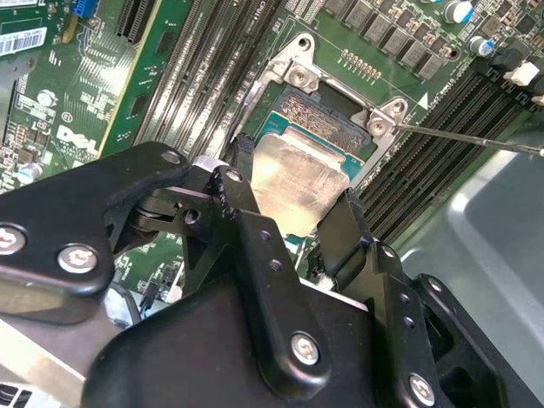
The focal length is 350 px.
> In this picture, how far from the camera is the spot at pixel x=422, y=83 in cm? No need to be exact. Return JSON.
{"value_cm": 16}
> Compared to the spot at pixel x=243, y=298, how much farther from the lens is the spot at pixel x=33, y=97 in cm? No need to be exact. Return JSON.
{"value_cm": 9}
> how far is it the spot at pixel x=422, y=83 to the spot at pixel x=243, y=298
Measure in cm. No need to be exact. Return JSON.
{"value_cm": 14}
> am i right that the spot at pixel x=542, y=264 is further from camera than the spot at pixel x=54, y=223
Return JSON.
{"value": true}
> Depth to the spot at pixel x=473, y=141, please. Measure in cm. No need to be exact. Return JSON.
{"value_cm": 13}
